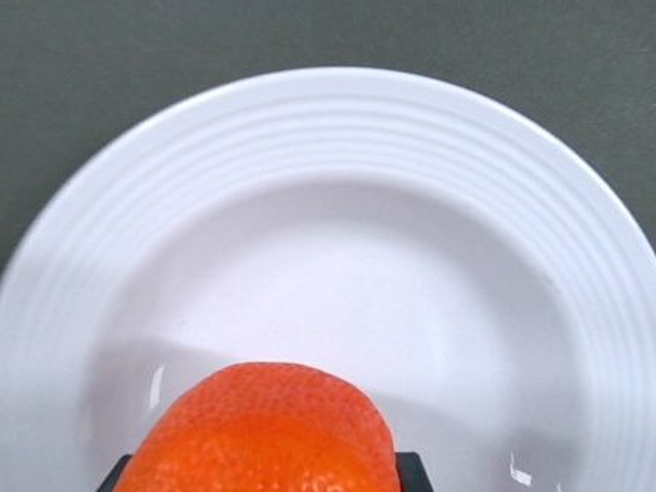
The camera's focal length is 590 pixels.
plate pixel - <335, 115>
